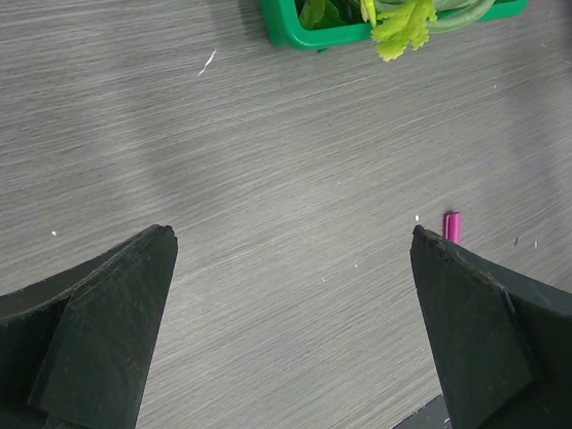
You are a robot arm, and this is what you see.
(1) What is the Euclidean distance from the gripper fingertips to the veg basket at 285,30, in metres?
Solution: about 0.167 meters
(2) Is the purple marker at 452,218 positioned to the left or right of the gripper in this frame?
Solution: right
(3) Along the gripper's forward direction, how far do the fingertips have left to the purple marker at 452,218, in metres?
Solution: about 0.150 meters
